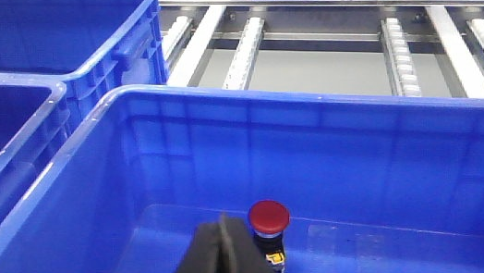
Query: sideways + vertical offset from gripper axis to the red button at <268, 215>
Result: Aligning the claw with the red button at <268, 215> in the gripper's own frame takes 5.0 cm to the right and 14.9 cm down.
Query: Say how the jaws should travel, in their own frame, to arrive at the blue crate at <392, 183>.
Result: Using the gripper's own axes, the move from the fingertips to the blue crate at <392, 183> is 17.8 cm to the right, 13.7 cm down and 30.6 cm forward.
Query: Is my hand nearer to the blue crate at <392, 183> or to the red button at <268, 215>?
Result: Weighing the blue crate at <392, 183> against the red button at <268, 215>, the one closer to the hand is the red button.
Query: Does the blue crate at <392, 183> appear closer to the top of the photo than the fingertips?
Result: Yes.
